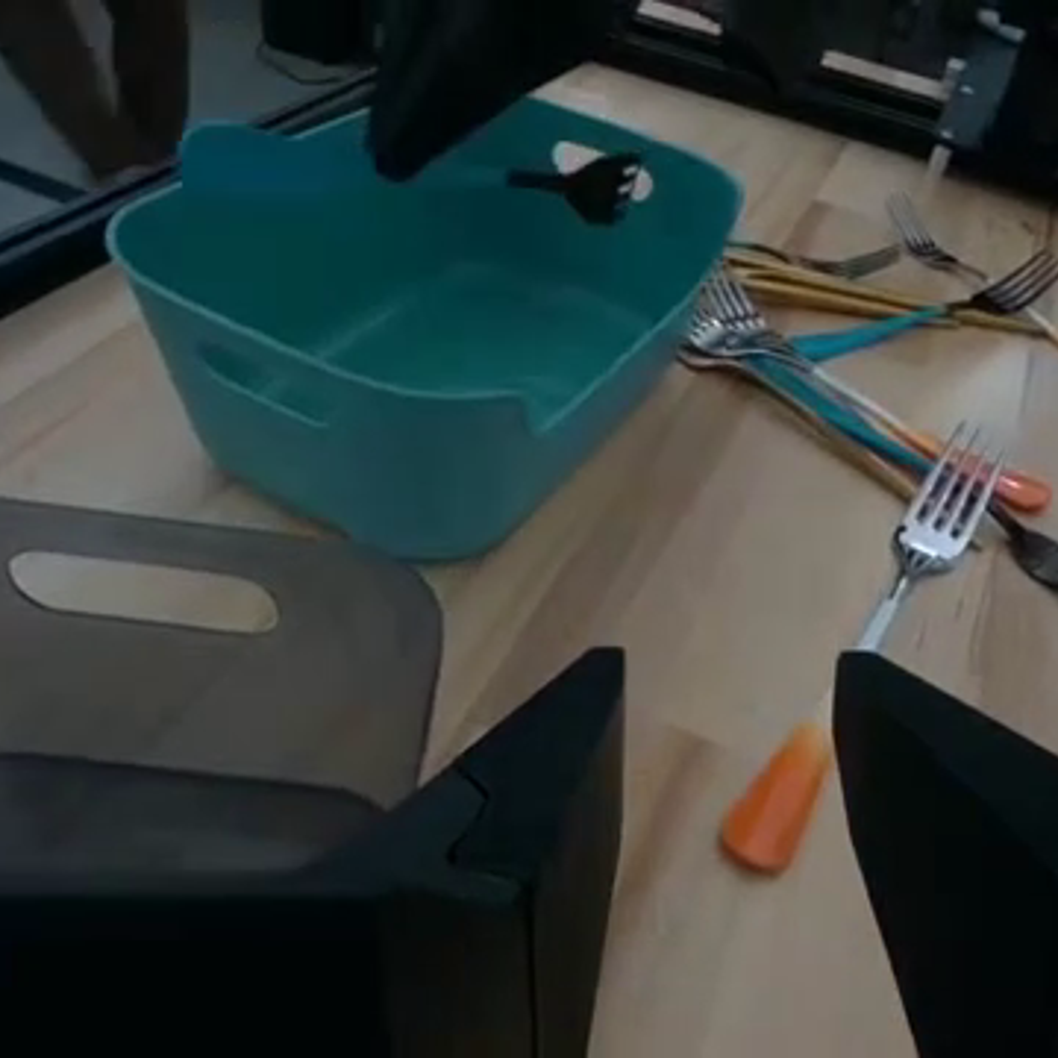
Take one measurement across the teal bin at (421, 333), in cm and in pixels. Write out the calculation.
True size ≈ 22.5 cm
Edges: (192, 423), (740, 202)
Size in pixels = √((740 − 192)² + (423 − 202)²) = 591 px
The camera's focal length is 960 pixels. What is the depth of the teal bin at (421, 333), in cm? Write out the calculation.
Depth = focal length × true size ÷ size in pixels = 960 × 22.5 ÷ 591 = 36.5 cm
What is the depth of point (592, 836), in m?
0.08
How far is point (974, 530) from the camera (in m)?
0.37
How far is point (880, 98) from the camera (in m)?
0.68
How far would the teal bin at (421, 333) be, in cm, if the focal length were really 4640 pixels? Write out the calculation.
Depth = focal length × true size ÷ size in pixels = 4640 × 22.5 ÷ 591 = 176.6 cm
